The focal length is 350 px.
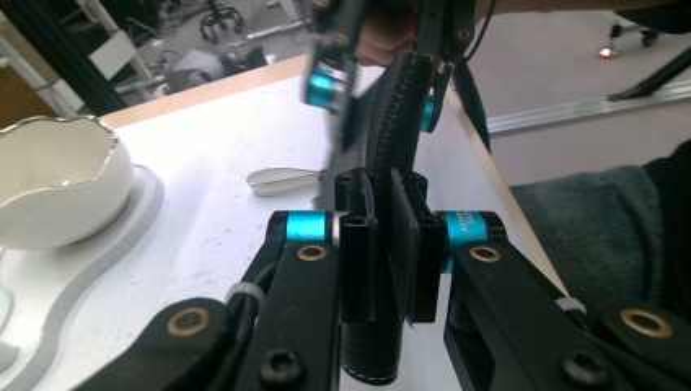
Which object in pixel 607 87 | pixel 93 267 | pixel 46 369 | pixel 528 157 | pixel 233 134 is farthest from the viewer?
pixel 607 87

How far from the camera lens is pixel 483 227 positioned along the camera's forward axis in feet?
0.285

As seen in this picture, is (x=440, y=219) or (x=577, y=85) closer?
(x=440, y=219)

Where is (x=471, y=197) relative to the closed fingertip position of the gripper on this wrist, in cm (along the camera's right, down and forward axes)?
(8.6, -0.4, 15.5)

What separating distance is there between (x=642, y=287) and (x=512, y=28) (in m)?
1.721

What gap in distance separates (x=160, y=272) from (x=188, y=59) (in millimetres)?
1902

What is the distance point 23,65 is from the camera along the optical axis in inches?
66.11

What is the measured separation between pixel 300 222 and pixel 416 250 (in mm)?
30

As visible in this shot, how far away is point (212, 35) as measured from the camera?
2.918 m

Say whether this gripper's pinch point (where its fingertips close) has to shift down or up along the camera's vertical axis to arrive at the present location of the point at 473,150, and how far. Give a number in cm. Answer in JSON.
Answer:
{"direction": "up", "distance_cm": 4.4}

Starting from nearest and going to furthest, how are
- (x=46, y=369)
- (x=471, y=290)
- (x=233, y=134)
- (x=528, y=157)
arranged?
(x=471, y=290) < (x=46, y=369) < (x=233, y=134) < (x=528, y=157)

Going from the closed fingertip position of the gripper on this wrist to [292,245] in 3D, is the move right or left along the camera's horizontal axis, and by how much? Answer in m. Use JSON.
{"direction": "left", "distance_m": 0.022}

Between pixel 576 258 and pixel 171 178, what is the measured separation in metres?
0.399

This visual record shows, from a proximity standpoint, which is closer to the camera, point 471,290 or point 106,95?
point 471,290

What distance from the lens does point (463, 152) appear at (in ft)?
0.999

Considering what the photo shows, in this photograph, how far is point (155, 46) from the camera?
3018mm

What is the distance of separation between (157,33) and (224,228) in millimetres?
3768

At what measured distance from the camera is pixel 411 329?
0.209 metres

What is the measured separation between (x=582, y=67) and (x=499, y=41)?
0.416 m

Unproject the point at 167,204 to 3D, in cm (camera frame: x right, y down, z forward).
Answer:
(-18.3, 1.1, 36.3)

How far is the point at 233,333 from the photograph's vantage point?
0.060 metres

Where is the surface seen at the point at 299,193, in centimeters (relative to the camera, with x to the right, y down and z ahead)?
(-4.0, -0.1, 32.0)

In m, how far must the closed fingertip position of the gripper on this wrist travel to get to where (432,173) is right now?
0.196

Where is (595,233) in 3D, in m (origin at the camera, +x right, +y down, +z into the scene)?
(0.199, 0.031, 0.276)

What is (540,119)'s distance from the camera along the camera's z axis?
115.0 centimetres

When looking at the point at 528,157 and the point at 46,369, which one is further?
the point at 528,157

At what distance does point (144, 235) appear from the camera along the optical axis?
0.337 m
